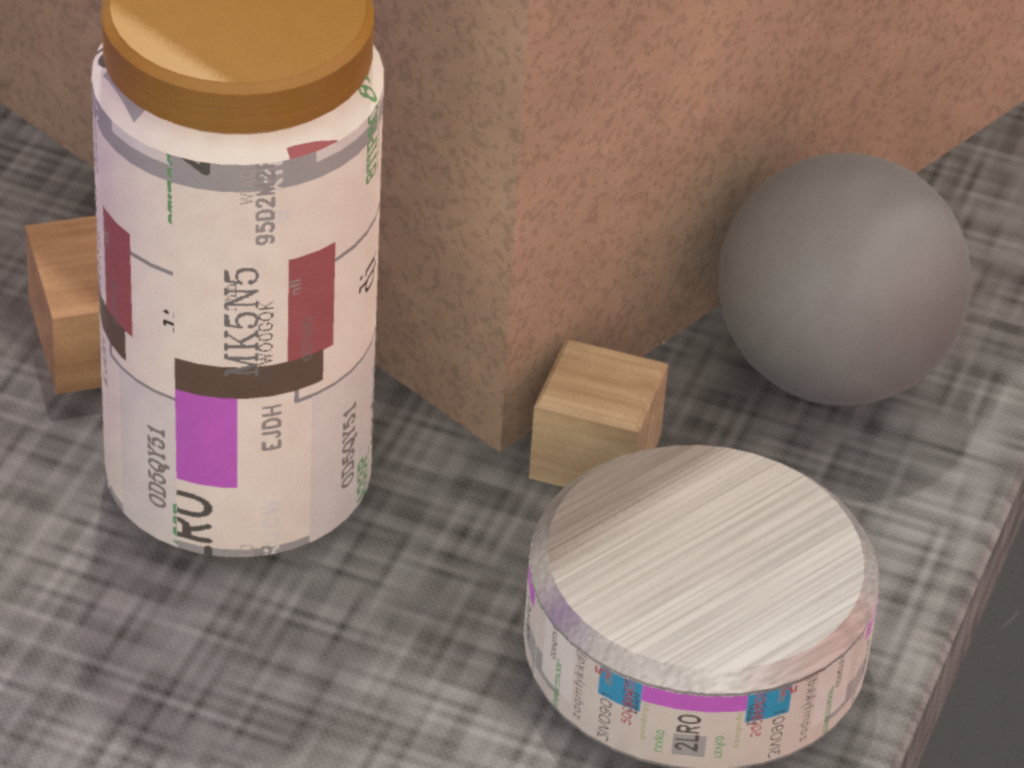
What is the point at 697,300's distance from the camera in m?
1.002

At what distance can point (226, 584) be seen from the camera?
3.029ft

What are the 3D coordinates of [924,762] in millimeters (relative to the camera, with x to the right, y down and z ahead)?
(202, 186, 1804)

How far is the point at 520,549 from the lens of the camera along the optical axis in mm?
938

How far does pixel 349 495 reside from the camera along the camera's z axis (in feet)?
3.052

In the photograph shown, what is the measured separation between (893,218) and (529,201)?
0.324 ft

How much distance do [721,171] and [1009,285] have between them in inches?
3.97

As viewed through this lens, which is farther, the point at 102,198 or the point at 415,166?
the point at 415,166

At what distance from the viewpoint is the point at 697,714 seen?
866 mm

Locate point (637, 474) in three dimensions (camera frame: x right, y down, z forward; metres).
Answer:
(0.031, 0.022, 0.910)

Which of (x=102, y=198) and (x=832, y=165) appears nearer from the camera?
(x=102, y=198)

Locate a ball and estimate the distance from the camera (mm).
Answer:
(844, 279), 938 mm

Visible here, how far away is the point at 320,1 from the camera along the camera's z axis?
2.796 feet

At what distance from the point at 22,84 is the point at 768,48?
22.5 centimetres

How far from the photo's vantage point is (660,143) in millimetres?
945

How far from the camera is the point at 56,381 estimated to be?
969 millimetres

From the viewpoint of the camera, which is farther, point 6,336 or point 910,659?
point 6,336

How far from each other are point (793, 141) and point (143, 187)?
0.716ft

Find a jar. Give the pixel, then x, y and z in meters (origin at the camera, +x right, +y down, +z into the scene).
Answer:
(237, 265), at (-0.064, -0.028, 0.858)
